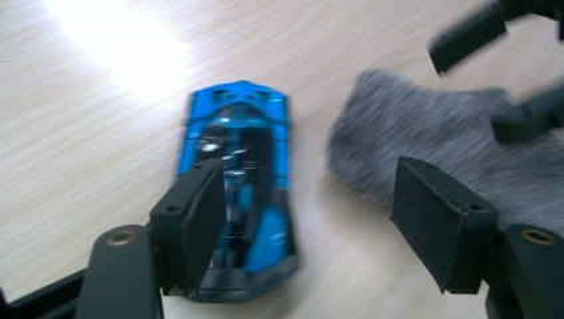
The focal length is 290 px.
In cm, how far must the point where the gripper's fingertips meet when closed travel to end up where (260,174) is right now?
4.5

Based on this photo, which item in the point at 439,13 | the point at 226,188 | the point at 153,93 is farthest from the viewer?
the point at 439,13

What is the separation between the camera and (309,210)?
175 millimetres

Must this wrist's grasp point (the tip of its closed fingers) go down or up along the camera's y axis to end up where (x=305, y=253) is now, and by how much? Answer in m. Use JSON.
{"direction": "down", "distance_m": 0.046}

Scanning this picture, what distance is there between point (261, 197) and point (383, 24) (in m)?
0.261

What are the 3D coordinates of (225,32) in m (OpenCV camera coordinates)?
(-0.054, -0.123, 0.278)

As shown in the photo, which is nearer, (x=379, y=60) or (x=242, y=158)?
(x=242, y=158)

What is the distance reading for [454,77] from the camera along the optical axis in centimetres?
26.2

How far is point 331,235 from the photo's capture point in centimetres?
16.6

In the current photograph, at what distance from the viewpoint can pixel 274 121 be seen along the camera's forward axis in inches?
7.06

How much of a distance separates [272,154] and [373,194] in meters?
0.065

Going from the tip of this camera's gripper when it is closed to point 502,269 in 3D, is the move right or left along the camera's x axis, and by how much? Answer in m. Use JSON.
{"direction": "right", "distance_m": 0.031}

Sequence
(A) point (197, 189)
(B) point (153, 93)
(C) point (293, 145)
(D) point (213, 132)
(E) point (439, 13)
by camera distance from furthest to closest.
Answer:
(E) point (439, 13), (B) point (153, 93), (C) point (293, 145), (D) point (213, 132), (A) point (197, 189)

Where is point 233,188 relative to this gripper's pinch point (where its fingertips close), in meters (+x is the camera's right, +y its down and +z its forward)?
(-0.034, 0.008, 0.033)

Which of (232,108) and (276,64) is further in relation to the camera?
(276,64)

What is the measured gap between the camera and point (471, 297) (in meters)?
0.151

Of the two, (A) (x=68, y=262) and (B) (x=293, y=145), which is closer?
(A) (x=68, y=262)

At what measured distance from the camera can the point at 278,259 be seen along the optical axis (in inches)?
5.06

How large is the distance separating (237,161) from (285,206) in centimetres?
3.5

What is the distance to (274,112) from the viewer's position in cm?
18.6

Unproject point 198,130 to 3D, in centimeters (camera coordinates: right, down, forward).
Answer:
(-4.8, -1.6, 16.8)

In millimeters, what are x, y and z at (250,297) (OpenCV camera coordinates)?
(-13, 58, 120)

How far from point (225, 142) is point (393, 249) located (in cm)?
11.3

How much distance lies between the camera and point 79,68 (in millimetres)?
234

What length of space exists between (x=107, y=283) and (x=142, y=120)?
0.576 feet

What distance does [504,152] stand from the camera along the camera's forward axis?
0.568 ft

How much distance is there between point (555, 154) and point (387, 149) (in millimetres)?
100
